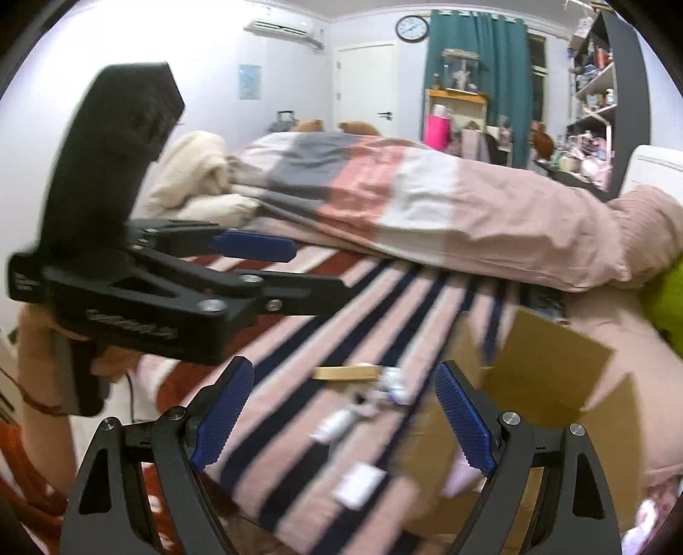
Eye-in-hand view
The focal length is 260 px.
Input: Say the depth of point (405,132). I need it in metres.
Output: Approximately 2.627m.
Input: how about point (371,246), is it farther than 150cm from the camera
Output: No.
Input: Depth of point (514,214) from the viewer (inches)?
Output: Depth: 17.8in.
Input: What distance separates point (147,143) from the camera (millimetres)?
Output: Approximately 98mm.
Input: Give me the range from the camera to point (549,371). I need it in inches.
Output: Around 7.3in.
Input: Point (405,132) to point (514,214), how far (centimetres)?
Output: I get 279.6cm.
